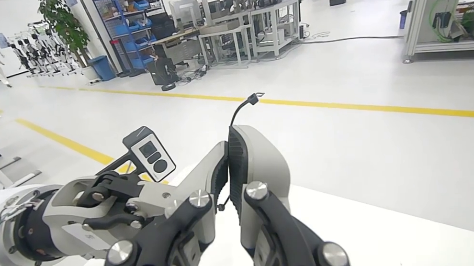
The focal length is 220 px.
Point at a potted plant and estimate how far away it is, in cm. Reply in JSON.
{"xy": [54, 10], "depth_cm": 421.1}
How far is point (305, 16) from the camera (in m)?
5.227
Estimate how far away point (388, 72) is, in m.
2.333
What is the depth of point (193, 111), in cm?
262.9
